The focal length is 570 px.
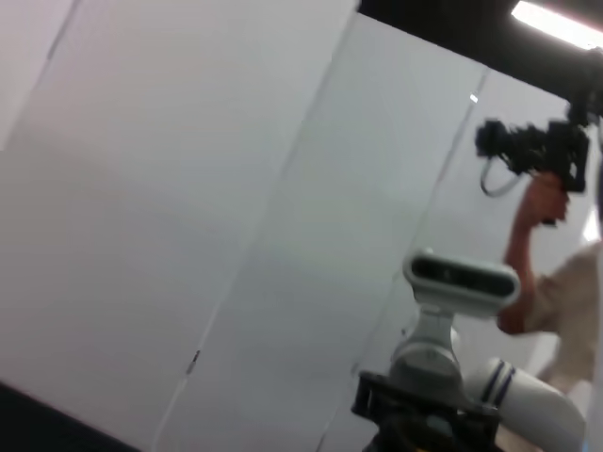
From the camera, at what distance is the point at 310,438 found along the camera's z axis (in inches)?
42.78

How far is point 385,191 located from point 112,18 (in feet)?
2.114

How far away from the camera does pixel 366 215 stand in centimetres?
122.4

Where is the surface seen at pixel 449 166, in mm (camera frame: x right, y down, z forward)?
(349, -141, 1299)

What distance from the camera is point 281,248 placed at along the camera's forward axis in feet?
3.860

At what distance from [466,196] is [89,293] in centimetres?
83.0

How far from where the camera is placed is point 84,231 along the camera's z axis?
91.0 cm

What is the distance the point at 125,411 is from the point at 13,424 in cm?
16.1

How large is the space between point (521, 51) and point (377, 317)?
293.0cm

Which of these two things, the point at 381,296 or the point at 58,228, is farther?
the point at 381,296

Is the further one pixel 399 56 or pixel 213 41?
pixel 399 56

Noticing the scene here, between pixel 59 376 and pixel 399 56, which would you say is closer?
pixel 59 376

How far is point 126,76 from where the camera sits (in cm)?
92.1

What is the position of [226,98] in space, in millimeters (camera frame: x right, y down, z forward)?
(-112, -214, 943)

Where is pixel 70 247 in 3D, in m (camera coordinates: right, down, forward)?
(-0.353, 0.029, 0.906)

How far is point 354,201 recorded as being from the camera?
1228 mm

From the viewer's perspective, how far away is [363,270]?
117.5 cm

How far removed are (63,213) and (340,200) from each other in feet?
1.828

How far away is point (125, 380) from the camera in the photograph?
2.983 feet

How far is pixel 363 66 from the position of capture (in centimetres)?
131.0

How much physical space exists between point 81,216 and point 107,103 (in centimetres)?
18.4
